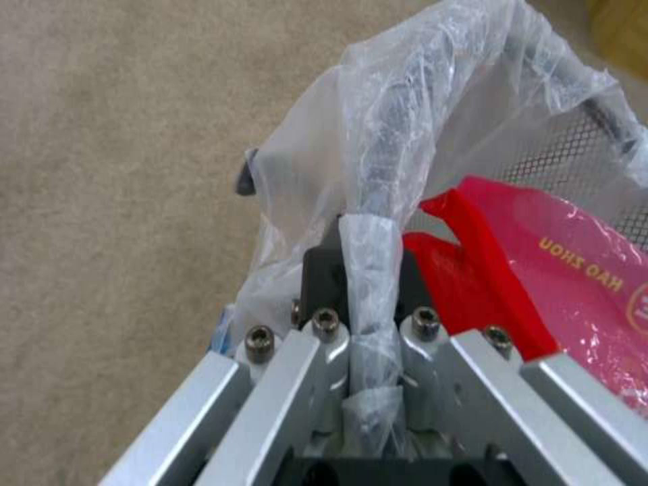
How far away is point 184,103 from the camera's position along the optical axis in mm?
469

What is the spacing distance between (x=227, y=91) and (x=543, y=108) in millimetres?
438

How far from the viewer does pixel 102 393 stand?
305 millimetres

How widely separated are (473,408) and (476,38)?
10.3cm

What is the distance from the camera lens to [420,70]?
11.3 centimetres

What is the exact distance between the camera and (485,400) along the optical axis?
74 millimetres

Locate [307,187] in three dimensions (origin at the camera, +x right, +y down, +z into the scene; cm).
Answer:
(-0.8, -2.2, 16.8)

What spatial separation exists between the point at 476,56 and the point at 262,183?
117 millimetres

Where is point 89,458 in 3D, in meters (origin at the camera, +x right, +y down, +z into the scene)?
(-0.202, 0.138, 0.284)

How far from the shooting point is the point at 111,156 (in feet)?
1.342

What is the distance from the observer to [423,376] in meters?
0.094

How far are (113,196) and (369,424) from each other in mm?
403

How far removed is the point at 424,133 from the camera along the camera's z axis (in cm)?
11.2

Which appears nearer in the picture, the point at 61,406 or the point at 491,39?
the point at 491,39

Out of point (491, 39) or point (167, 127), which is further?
point (167, 127)

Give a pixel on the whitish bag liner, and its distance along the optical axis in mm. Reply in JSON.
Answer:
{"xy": [377, 168], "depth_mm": 108}

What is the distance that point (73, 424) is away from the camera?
291 millimetres

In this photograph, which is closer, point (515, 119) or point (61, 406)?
point (515, 119)
